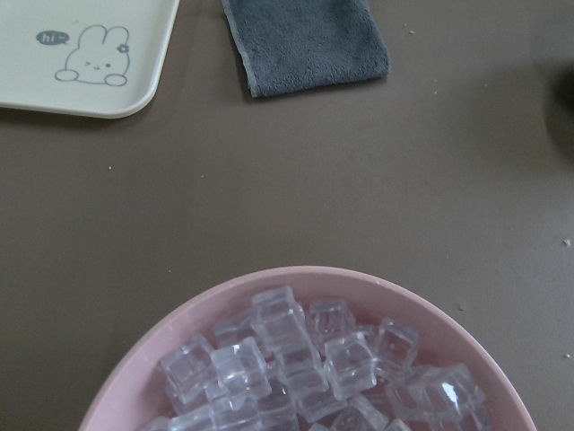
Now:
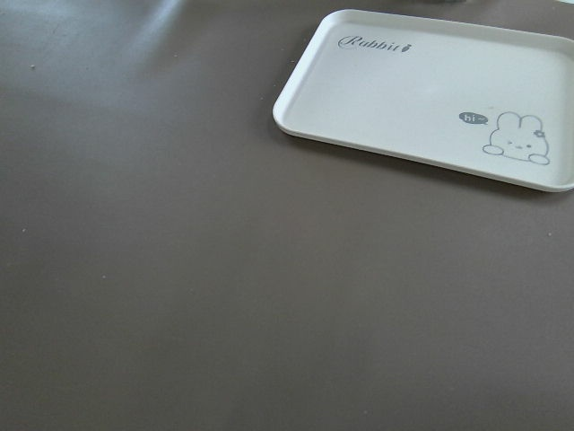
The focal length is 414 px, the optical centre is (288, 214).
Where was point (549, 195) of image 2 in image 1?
[116, 122]
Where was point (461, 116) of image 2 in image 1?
[39, 36]
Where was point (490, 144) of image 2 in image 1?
[65, 68]
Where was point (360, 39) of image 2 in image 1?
out of view
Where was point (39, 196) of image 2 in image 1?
out of view
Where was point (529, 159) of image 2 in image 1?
[105, 81]
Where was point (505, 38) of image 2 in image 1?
out of view
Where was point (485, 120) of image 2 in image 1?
[66, 39]
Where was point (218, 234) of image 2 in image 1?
out of view
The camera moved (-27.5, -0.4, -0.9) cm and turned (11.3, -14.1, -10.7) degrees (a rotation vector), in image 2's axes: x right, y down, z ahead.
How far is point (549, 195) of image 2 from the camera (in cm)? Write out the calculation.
Match in image 1: (116, 122)
Lens distortion: small
With the camera's turn undone = (116, 122) rotated by (-11.3, 14.1, 10.7) degrees = (240, 190)
Disparity in x = 240 - 549 = -309 px
Pixels from centre = 240 - 288 = -48 px
Depth = (focal length × move right - pixels from centre × move ahead) / disparity = (414 × (-27.5) - (-48) × (-0.9)) / (-309) = (-11385 - 43.2) / (-309) = -11428.2 / (-309) = 37.0 cm
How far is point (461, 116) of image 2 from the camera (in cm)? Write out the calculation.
Match in image 1: (39, 36)
Lens distortion: small
With the camera's turn undone = (39, 36) rotated by (-11.3, 14.1, 10.7) degrees = (196, 111)
Disparity in x = 196 - 461 = -265 px
Pixels from centre = 196 - 288 = -92 px
Depth = (focal length × move right - pixels from centre × move ahead) / disparity = (414 × (-27.5) - (-92) × (-0.9)) / (-265) = (-11385 - 82.8) / (-265) = -11467.8 / (-265) = 43.3 cm
